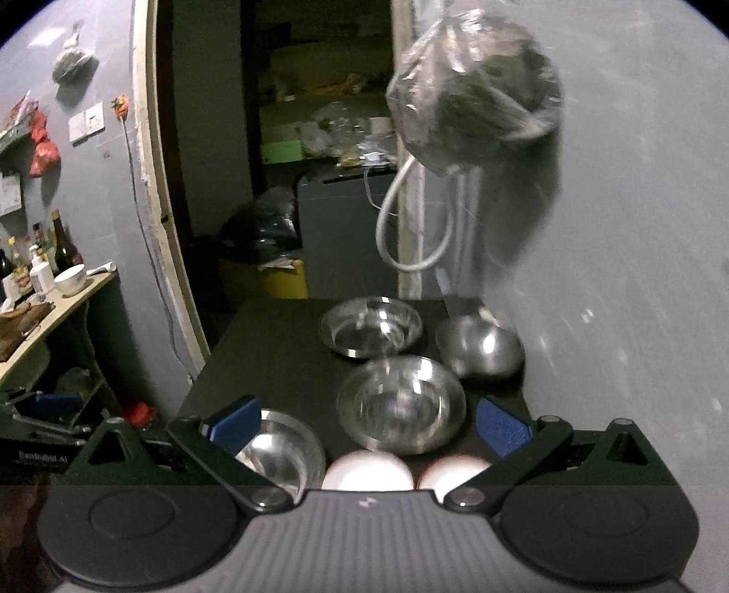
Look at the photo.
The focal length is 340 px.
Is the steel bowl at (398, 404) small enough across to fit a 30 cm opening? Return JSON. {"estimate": true}
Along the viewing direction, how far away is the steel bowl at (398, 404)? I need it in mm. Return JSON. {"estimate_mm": 430}
